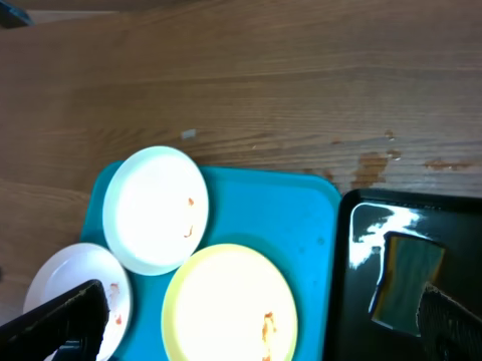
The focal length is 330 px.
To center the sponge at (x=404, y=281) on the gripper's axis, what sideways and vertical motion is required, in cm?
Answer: You'd move 14.8 cm to the right and 16.6 cm down.
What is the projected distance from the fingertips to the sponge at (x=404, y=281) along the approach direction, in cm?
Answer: I'd say 19.3 cm.
